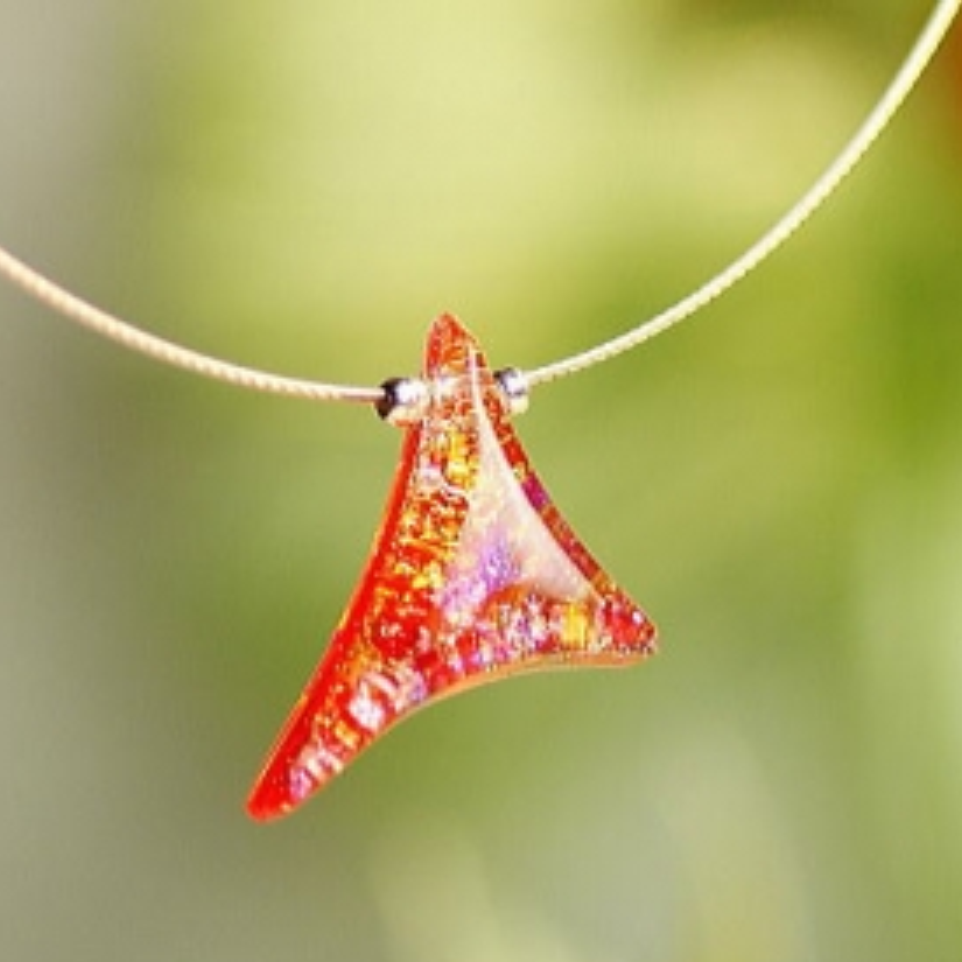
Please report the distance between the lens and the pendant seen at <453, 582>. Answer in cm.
25.1 centimeters

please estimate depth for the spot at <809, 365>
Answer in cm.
29.5 centimeters

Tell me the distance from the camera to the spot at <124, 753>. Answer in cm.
27.6 centimeters

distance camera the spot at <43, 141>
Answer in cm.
26.7 centimeters

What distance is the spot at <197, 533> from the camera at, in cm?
27.5 centimeters

